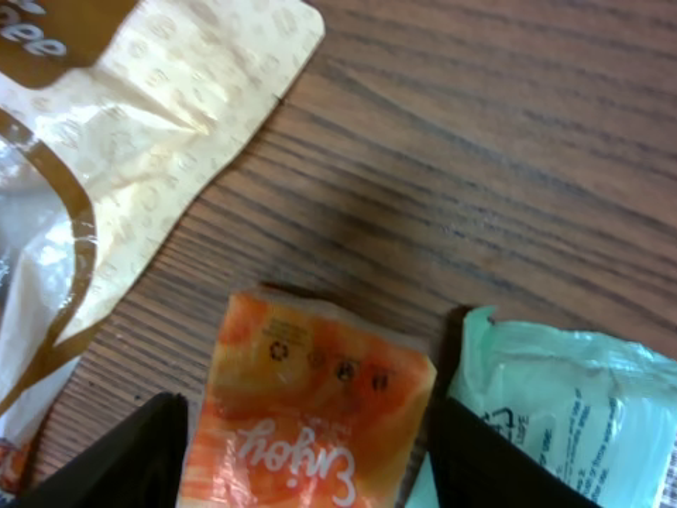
Q1. Where does the teal packet sit, left or right, with respect to the gripper? Return JSON.
A1. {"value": "right"}

Q2. How far forward until the jaws are level with the snack bag near (319, 390)? (in centimetres) Return JSON.
A2. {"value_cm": 1.2}

Q3. Tell me whether the teal packet is above or below the gripper axis in the wrist view, and how far. (in centimetres) Return JSON. Count down as positive.
A3. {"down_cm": 0.9}

Q4. lateral delta fingertips to the snack bag near (319, 390)
(in centimetres) Return JSON. Use signs: + is right.
A4. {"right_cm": 0.2}

